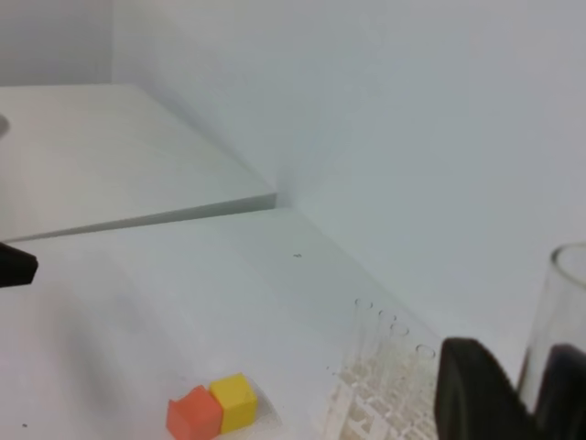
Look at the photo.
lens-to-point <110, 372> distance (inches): 17.4
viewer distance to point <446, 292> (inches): 21.9
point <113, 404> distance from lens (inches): 16.5
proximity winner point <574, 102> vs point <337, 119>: point <574, 102>
